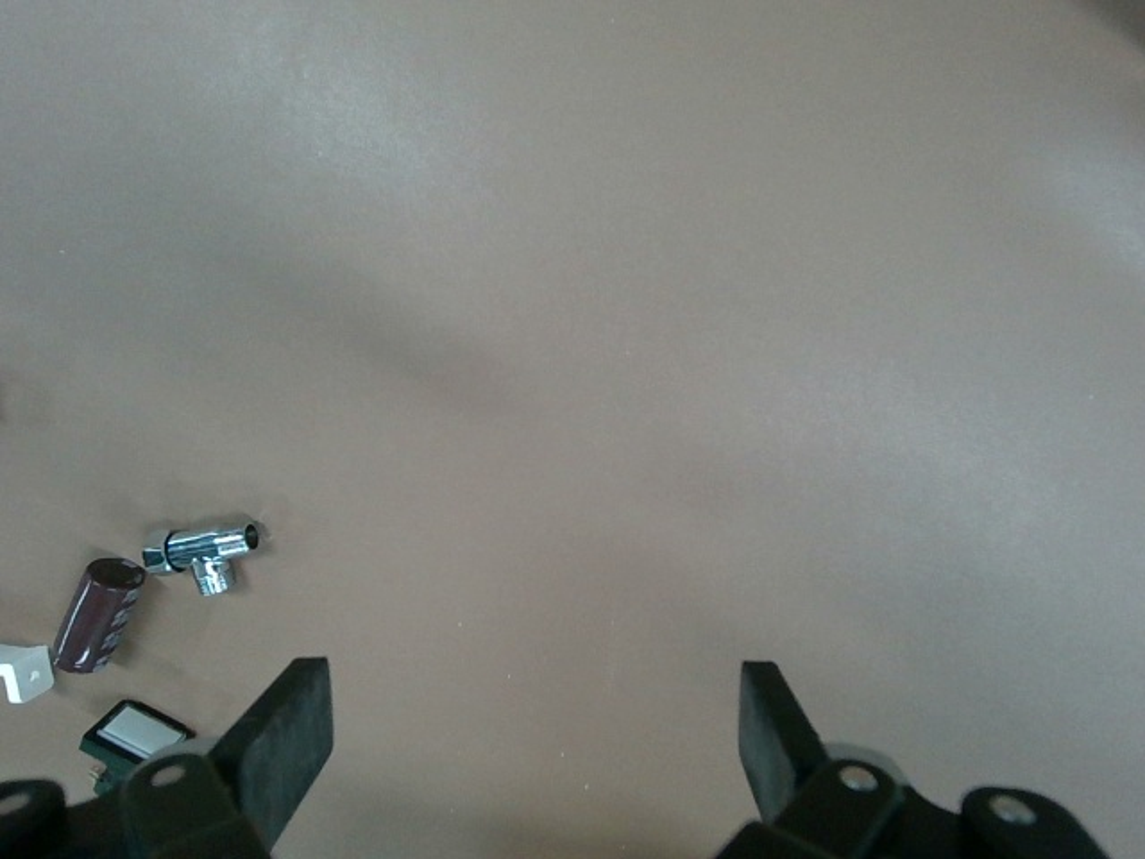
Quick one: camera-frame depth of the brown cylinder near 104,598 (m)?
0.382 m
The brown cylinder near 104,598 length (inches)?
2.7 in
